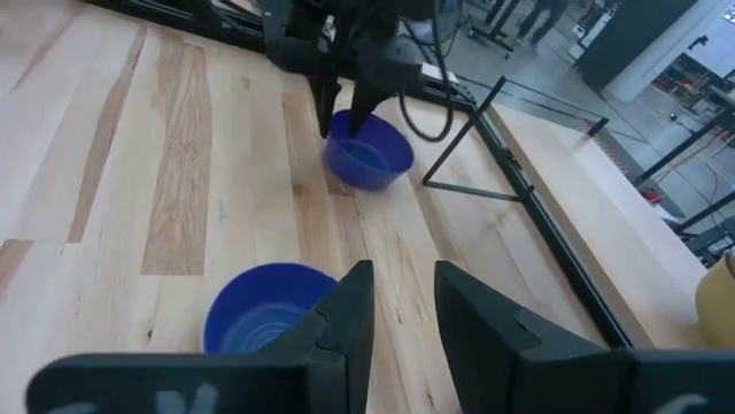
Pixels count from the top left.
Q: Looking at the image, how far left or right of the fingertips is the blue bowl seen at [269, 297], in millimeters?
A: Estimate: 92 millimeters to the left.
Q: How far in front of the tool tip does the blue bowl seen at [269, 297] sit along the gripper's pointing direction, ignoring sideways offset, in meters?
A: The blue bowl seen at [269, 297] is 0.162 meters ahead.
